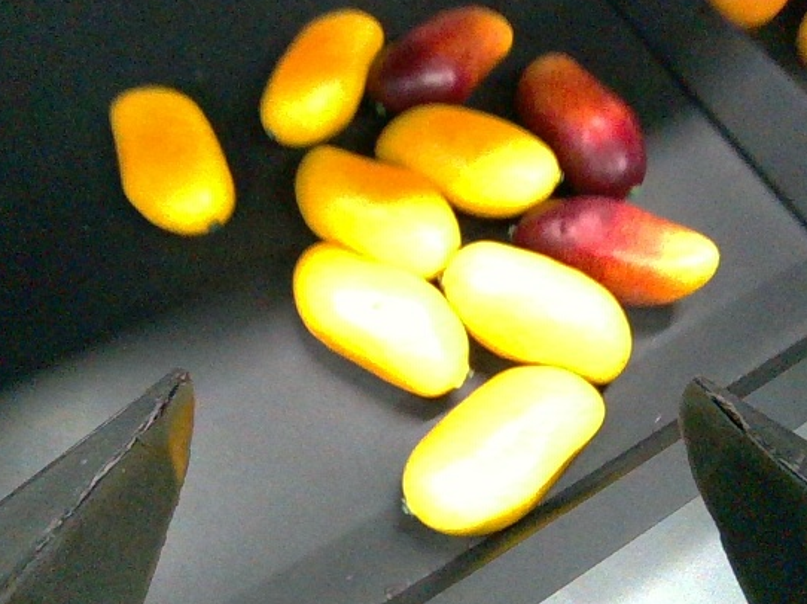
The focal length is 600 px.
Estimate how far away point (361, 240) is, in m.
0.356
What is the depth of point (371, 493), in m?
0.338
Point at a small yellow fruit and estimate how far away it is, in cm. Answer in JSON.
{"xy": [498, 451], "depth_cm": 29.7}
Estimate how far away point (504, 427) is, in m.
0.303
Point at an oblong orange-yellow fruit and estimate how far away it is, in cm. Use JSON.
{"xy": [173, 165], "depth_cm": 36.1}
